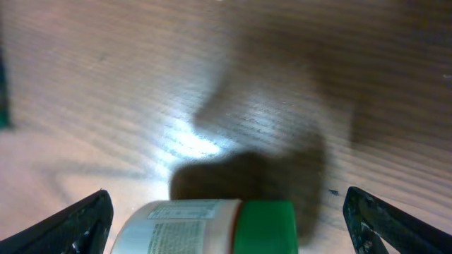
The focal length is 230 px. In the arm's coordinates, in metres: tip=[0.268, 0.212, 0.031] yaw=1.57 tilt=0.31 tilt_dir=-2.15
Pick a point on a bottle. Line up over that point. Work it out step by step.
Bottle: at (203, 226)
Where the gripper would land: (243, 167)
Gap right in the image: about -0.010 m
Gap up in the image: about -0.011 m
Image right, in the arm's axes = (cos(yaw), sin(yaw)) = (cos(1.57), sin(1.57)) = (0.001, 1.000)
Image up, in the arm's axes = (-sin(yaw), cos(yaw)) = (-1.000, 0.001)
Move = gap right * image right + gap up * image up = -0.010 * (0.001, 1.000) + (-0.011) * (-1.000, 0.001) = (0.011, -0.010) m
Target = tip + move = (0.268, 0.212) + (0.011, -0.010) = (0.279, 0.202) m
Length of the move = sqrt(0.011^2 + (-0.010)^2) = 0.015 m
Lined up before the move (within 0.02 m)? 0.015 < 0.02, so yes
